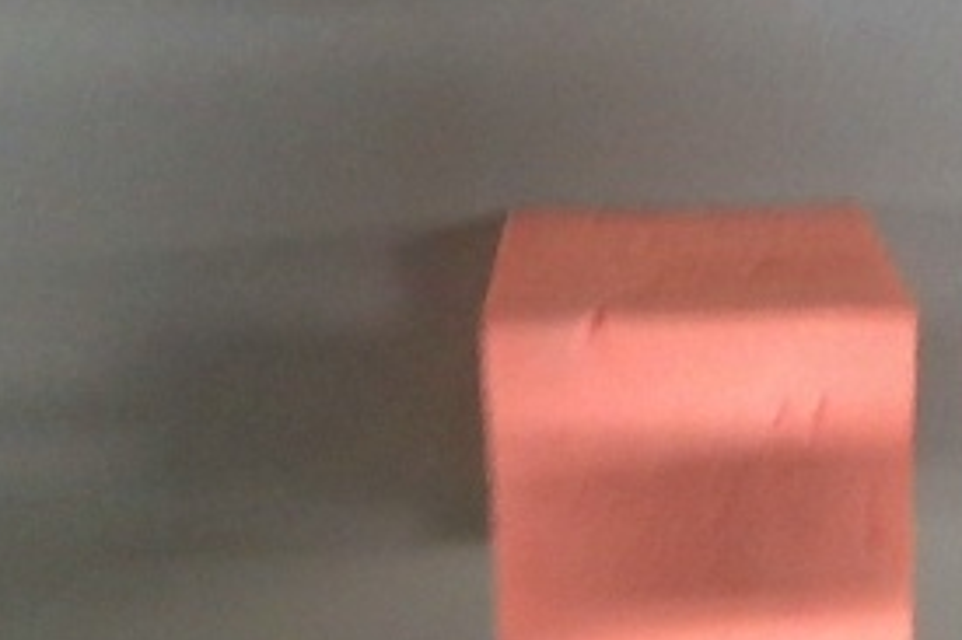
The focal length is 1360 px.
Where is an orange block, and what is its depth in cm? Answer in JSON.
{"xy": [701, 459], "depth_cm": 19.8}
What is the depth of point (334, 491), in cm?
25.7
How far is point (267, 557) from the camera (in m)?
0.260
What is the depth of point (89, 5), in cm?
23.1
